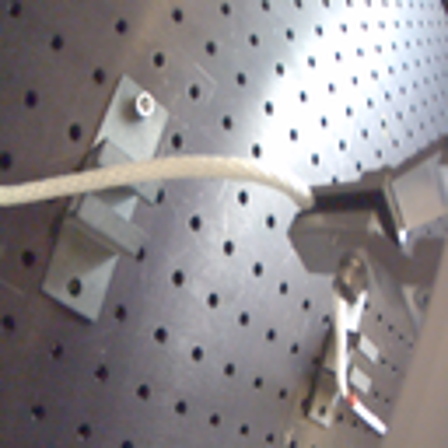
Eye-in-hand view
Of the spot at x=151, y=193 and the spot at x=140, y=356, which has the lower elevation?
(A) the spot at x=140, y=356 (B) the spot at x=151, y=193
(A)
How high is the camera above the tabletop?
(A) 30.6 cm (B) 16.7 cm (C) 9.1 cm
(B)
